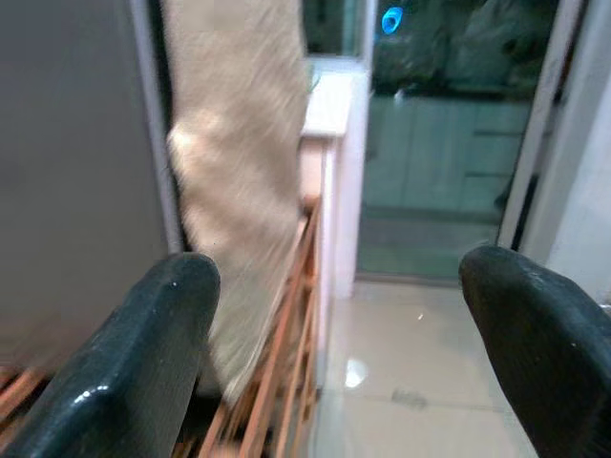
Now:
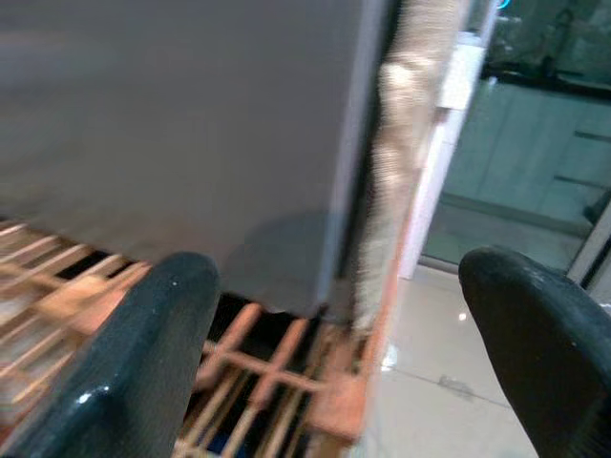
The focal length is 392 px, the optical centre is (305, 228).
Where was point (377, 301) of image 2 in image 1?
[248, 362]
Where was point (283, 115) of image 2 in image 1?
[85, 194]
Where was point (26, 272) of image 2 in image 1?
out of view
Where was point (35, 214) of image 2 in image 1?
out of view
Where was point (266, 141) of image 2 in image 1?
[78, 222]
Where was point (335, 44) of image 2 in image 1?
[113, 117]
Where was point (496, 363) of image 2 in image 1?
on the gripper
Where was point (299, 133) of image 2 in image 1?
[107, 210]
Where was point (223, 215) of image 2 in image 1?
[60, 302]
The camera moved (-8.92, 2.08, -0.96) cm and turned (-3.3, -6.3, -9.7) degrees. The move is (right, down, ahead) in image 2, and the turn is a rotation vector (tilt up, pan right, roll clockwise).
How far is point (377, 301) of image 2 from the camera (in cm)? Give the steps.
Same point in image 1: (248, 362)
Lens distortion: small
Corrected for the turn = (248, 362) rotated by (3.3, 6.3, 9.7) degrees = (273, 328)
Shift in x = 273 − 377 = -104 px
Pixels from centre = 273 − 305 = -32 px
Depth = (focal length × move right − pixels from centre × move ahead) ÷ shift = (392 × (-8.92) − (-32) × (-0.96)) ÷ (-104) = (-3496.64 − 30.72) ÷ (-104) = -3527.36 ÷ (-104) = 33.9 cm
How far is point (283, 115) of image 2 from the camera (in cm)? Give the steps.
Same point in image 1: (85, 194)
Lens distortion: small
Corrected for the turn = (85, 194) rotated by (3.3, 6.3, 9.7) degrees = (147, 142)
Shift in x = 147 − 283 = -136 px
Pixels from centre = 147 − 305 = -158 px
Depth = (focal length × move right − pixels from centre × move ahead) ÷ shift = (392 × (-8.92) − (-158) × (-0.96)) ÷ (-136) = (-3496.64 − 151.68) ÷ (-136) = -3648.32 ÷ (-136) = 26.8 cm
